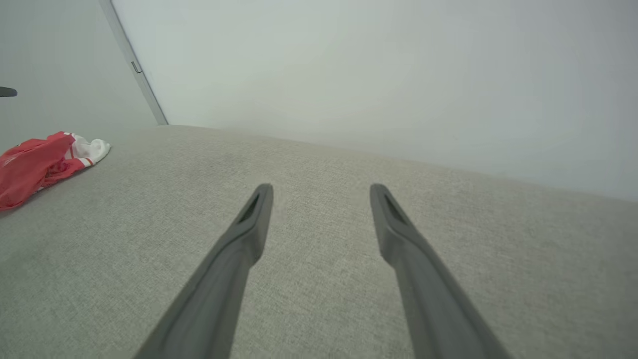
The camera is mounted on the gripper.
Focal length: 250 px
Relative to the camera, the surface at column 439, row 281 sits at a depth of 66 mm.
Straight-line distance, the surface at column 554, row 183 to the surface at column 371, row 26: 410 mm.
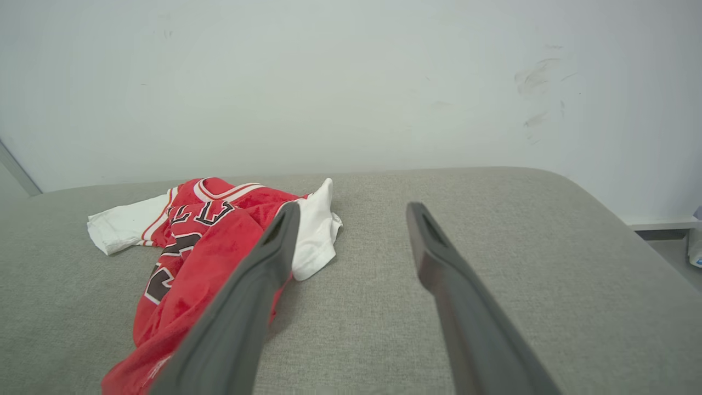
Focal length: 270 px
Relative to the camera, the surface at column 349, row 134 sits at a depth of 613 mm.
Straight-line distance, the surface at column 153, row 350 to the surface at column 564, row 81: 745 mm.
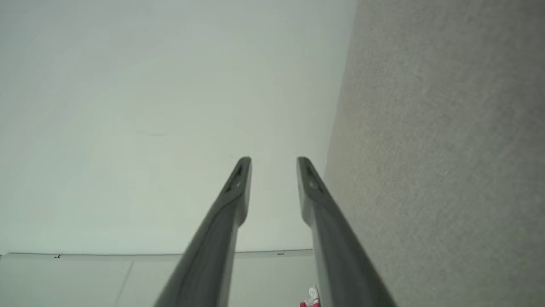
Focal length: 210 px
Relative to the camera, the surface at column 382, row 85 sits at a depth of 218 mm.
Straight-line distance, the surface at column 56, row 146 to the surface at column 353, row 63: 931 mm.
